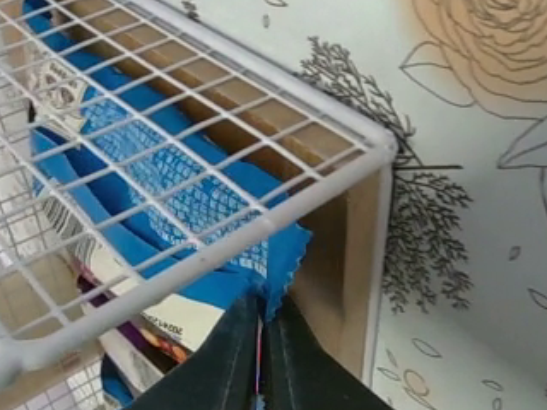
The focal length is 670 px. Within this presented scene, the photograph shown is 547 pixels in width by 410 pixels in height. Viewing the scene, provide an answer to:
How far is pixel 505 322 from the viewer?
0.427 feet

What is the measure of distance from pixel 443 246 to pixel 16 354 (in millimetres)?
83

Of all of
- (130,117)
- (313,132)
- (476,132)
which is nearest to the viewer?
(476,132)

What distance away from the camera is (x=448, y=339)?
0.479ft

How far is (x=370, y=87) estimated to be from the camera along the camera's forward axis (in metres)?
0.13

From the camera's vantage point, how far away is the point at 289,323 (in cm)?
12.0

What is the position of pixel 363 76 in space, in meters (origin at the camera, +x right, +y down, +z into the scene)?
(0.017, -0.025, 0.132)

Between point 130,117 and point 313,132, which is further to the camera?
point 130,117

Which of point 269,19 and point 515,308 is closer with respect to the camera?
point 515,308

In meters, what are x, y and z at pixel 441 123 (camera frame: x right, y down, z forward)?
(0.030, -0.015, 0.121)

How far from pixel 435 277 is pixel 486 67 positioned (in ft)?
0.16

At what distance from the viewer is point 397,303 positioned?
155 millimetres

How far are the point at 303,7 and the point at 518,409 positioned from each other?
0.307 feet

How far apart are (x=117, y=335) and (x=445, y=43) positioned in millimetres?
175

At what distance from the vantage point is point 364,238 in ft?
0.46

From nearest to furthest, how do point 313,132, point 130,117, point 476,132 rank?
1. point 476,132
2. point 313,132
3. point 130,117

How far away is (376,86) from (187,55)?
0.06 meters

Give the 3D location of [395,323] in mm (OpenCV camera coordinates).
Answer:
(29, 28, 159)

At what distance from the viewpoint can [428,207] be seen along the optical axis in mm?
133

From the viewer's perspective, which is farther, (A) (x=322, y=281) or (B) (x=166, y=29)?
(B) (x=166, y=29)

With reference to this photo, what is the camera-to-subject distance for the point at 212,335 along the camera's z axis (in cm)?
11.4

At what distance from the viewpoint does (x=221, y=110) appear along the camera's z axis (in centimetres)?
14.9
